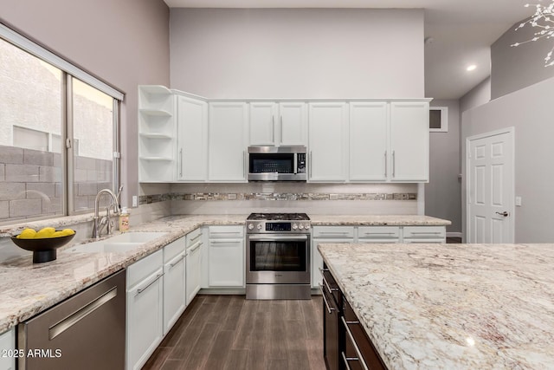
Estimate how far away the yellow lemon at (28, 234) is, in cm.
141.1
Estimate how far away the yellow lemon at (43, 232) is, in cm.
144.3
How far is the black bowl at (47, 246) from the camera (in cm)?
142.5
